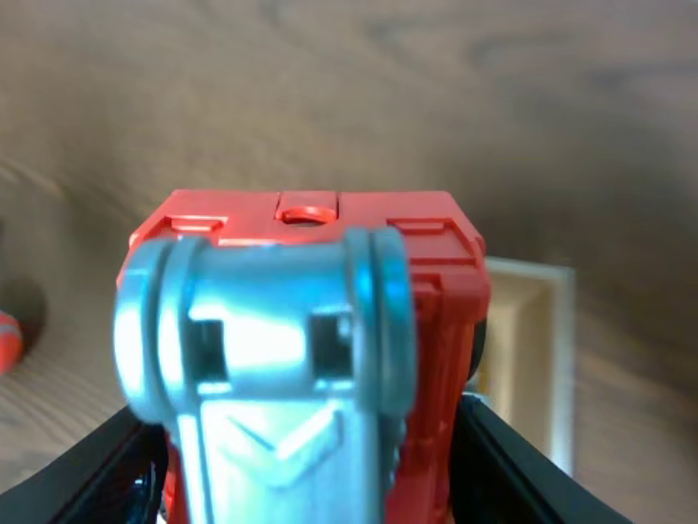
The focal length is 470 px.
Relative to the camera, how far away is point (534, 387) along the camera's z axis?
33.3 cm

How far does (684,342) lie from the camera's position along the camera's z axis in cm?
33.6

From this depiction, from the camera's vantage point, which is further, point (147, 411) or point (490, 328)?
point (490, 328)

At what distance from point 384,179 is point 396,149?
0.03m

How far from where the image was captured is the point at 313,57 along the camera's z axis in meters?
0.42

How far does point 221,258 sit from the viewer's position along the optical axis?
6.3 cm

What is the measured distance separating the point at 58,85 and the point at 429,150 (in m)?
0.37

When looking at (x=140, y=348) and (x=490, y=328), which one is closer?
(x=140, y=348)

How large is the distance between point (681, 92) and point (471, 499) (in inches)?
16.84

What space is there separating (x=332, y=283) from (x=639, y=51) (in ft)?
1.48

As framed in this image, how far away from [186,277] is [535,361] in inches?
12.69

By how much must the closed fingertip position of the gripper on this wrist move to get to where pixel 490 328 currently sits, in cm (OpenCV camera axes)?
(10.9, 1.3, 25.1)

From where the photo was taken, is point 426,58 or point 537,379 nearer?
point 537,379

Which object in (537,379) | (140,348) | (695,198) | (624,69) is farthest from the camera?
(624,69)

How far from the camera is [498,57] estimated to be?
0.41 metres

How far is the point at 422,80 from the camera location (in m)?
0.41

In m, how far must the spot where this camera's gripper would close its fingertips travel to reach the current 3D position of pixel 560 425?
0.28

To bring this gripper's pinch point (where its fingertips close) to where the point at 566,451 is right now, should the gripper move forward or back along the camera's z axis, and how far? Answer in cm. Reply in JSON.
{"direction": "forward", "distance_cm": 22.5}

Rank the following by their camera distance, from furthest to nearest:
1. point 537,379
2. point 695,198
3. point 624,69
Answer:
point 624,69 → point 695,198 → point 537,379

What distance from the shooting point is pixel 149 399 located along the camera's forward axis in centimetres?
6.0

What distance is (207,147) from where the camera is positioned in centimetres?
40.6

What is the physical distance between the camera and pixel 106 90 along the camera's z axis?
0.43m

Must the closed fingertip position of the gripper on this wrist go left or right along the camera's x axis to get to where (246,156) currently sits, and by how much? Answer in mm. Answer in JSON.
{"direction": "left", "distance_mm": 80}

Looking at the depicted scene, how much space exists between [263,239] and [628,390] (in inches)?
13.14

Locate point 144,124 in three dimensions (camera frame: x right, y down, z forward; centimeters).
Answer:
(-18.8, -12.7, 41.8)

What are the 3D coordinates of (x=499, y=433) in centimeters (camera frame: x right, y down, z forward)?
(2.4, 2.7, 7.7)

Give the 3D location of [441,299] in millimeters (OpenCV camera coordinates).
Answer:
(13, 5, 70)
